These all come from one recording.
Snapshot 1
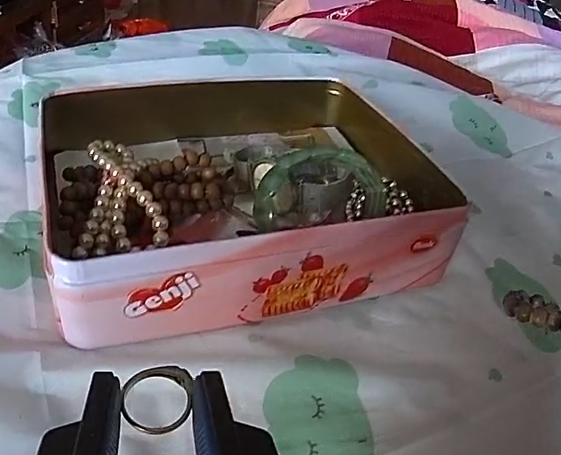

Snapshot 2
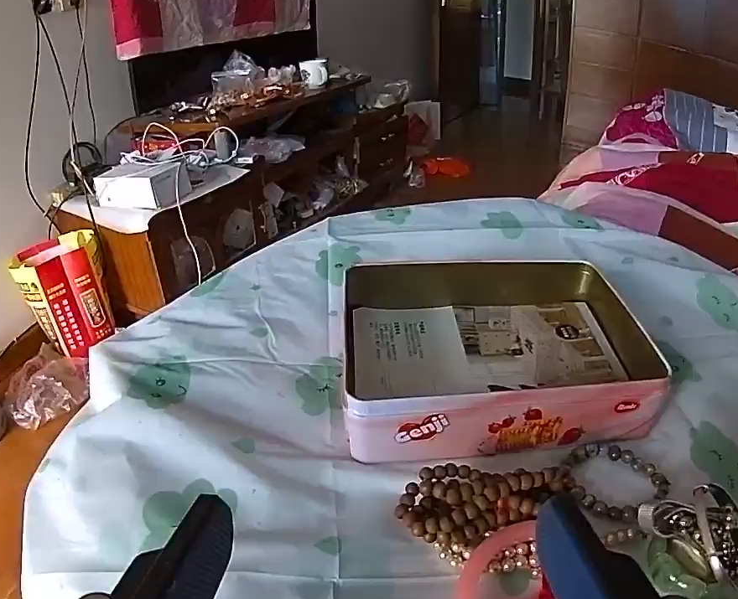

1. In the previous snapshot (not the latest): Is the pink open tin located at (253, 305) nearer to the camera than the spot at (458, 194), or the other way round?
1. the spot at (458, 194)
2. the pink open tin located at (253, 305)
2.
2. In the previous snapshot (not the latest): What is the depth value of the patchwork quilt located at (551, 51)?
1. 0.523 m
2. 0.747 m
2.
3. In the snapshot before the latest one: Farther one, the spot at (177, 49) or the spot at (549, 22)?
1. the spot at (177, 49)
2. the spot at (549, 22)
2.
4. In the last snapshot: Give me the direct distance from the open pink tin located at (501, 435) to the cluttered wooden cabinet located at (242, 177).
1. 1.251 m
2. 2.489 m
1.
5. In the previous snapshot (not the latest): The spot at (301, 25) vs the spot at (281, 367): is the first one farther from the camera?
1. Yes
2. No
1.
